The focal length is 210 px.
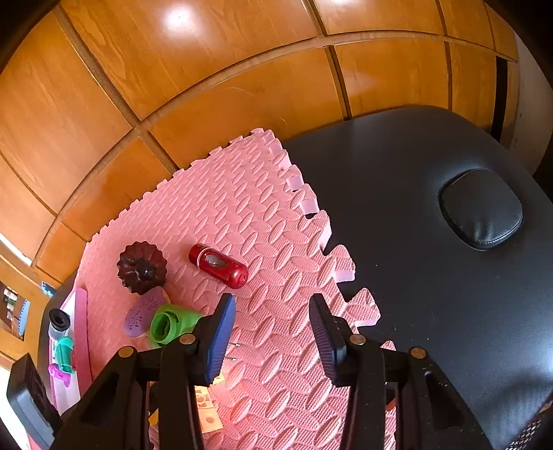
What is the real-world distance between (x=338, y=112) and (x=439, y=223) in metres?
0.319

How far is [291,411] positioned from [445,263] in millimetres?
189

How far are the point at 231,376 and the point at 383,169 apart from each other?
0.288 meters

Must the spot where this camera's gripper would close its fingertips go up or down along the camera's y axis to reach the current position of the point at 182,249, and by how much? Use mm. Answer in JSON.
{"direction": "up", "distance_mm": 26}

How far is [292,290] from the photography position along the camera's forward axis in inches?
6.89

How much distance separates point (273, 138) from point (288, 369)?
1.091ft

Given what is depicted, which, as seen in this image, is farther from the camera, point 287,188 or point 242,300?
point 287,188

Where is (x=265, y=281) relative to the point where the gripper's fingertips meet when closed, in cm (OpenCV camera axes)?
(-0.7, 0.0, 6.0)

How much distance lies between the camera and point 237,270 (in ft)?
0.595

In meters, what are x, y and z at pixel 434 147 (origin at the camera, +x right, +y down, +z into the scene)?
(0.251, -0.144, 0.233)

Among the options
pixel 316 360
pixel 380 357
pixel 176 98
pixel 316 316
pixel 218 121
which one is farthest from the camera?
pixel 218 121

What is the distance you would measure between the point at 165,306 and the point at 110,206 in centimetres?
40.8

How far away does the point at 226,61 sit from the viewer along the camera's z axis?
0.259 meters

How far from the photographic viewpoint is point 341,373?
64 millimetres

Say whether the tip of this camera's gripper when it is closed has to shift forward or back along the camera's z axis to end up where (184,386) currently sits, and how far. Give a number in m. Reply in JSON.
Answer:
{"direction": "back", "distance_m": 0.080}

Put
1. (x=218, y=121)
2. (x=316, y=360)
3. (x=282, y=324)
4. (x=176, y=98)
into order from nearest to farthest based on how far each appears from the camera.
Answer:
(x=316, y=360)
(x=282, y=324)
(x=176, y=98)
(x=218, y=121)

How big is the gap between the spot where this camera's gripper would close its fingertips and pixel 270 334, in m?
0.049

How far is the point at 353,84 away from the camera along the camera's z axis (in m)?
0.322

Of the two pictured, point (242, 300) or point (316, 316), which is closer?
point (316, 316)

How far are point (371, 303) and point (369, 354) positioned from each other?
0.089m

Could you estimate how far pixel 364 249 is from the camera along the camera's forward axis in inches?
7.12

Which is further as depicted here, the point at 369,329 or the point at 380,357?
the point at 369,329

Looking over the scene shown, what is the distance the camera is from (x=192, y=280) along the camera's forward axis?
22.1cm

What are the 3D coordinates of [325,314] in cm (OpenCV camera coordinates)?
(2.6, 3.5, 9.7)

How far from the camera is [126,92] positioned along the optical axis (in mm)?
241

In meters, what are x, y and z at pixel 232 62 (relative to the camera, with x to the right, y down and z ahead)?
(-0.069, -0.305, 0.262)

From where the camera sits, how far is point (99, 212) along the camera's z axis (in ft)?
1.327
